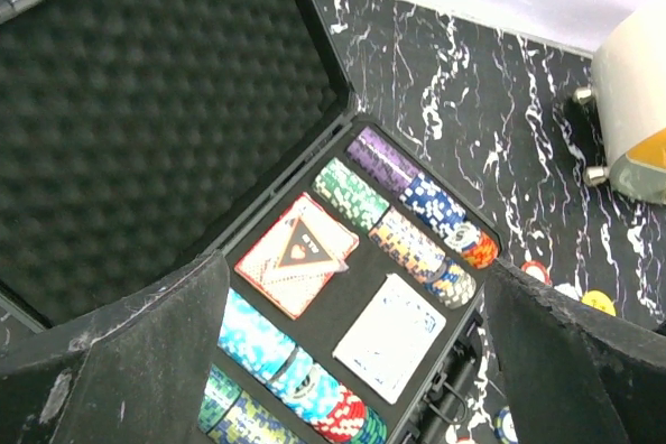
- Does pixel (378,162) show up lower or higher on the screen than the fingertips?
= higher
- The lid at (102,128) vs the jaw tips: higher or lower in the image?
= higher
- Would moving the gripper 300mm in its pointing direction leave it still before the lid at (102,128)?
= no
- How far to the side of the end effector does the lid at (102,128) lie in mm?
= left by 176
